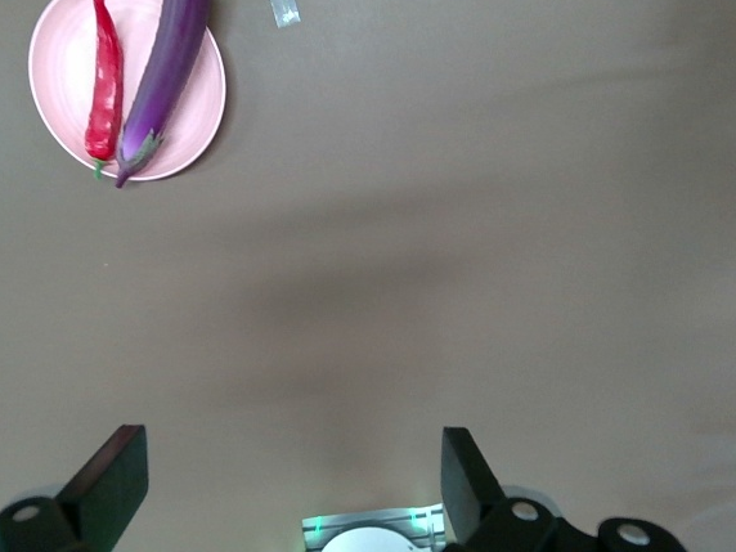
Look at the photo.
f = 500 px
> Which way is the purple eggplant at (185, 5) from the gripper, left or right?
Left!
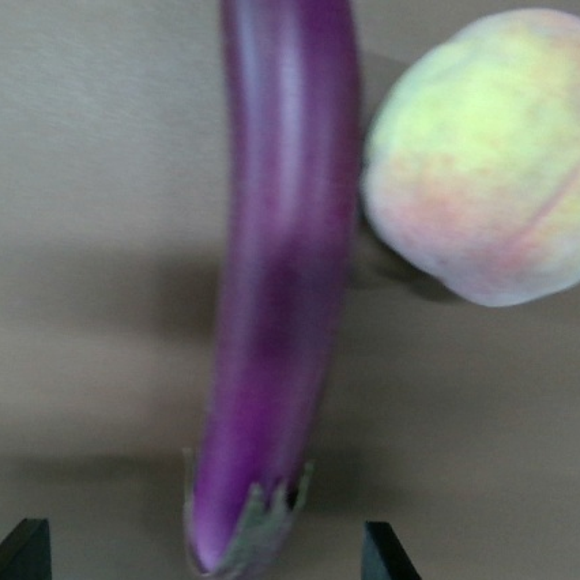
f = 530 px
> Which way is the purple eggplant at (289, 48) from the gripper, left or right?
Right!
